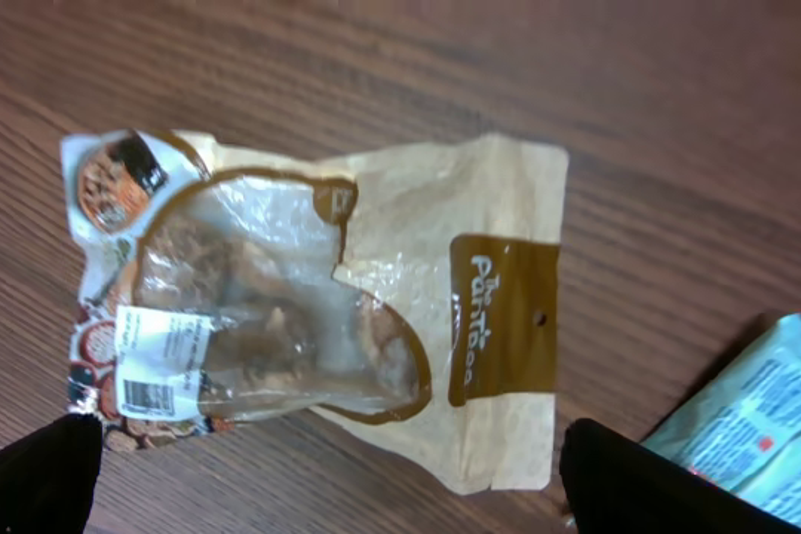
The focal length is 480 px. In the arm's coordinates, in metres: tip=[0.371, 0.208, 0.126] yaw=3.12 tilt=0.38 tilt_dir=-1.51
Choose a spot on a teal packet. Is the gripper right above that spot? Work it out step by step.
Teal packet: at (734, 436)
Spot straight below the gripper: (342, 335)
Offset right in the image ≈ 0.164 m
Offset up in the image ≈ -0.039 m
Image right, in the arm's axes = (cos(yaw), sin(yaw)) = (cos(3.12), sin(3.12)) = (-1.000, 0.022)
Image up, in the arm's axes = (-sin(yaw), cos(yaw)) = (-0.022, -1.000)
Move = offset right * image right + offset up * image up = 0.164 * (-1.000, 0.022) + (-0.039) * (-0.022, -1.000) = (-0.163, 0.043) m
Goal = tip + move = (0.371, 0.208) + (-0.163, 0.043) = (0.208, 0.251) m
Length of the move = sqrt((-0.163)^2 + 0.043^2) = 0.169 m
Lined up (within 0.02 m)? 0.169 >= 0.02, so no
